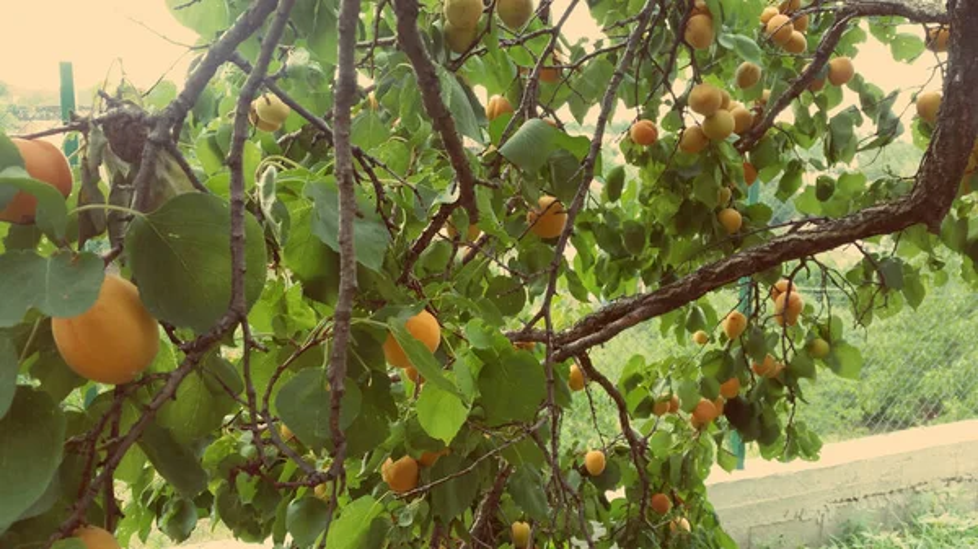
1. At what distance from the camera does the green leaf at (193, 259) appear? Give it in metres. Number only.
0.557
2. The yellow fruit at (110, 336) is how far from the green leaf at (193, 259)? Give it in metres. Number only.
0.049
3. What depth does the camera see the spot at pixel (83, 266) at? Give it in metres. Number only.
0.508
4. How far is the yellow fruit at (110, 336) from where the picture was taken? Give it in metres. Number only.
0.544
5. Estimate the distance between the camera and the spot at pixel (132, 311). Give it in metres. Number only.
0.558
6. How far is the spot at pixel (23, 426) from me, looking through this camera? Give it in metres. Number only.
0.520
